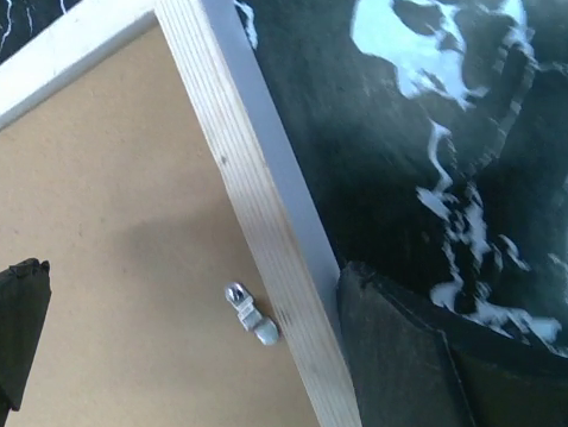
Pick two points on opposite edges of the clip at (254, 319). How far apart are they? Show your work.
Actual span ≈ 2.3 cm
Opposite edges: (227, 285), (274, 344)
Span in pixels = √((274 - 227)² + (344 - 285)²) = 75 px
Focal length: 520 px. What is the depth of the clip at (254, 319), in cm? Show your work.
Distance = focal length · actual span / span in pixels = 520 · 2.3 / 75 = 15.9 cm
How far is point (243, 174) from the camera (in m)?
0.146
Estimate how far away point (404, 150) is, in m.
0.141
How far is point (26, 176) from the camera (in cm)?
20.3
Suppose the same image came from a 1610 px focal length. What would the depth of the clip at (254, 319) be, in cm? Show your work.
Distance = focal length · actual span / span in pixels = 1610 · 2.3 / 75 = 49.4 cm
